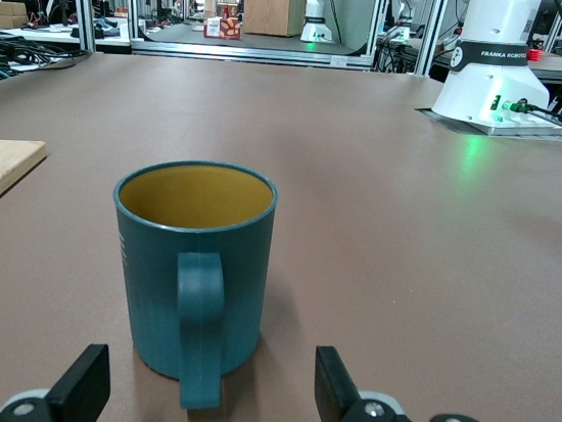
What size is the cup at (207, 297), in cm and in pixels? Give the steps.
Physical size ≈ 12.5 cm
Opposite edges: (191, 162), (220, 393)
Size in pixels = √((220 - 191)² + (393 - 162)²) = 233 px
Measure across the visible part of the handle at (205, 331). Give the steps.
Physical size ≈ 1.6 cm
Opposite edges: (180, 331), (221, 331)
Size in pixels = 221 - 180 = 41 px
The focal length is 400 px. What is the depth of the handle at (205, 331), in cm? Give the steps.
Distance = focal length · physical size / size in pixels = 400 · 1.6 / 41 = 15.6 cm
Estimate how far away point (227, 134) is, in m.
0.615
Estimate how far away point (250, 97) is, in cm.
87.9
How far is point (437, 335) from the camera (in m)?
0.250
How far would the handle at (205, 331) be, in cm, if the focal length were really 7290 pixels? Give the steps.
Distance = focal length · physical size / size in pixels = 7290 · 1.6 / 41 = 284.5 cm
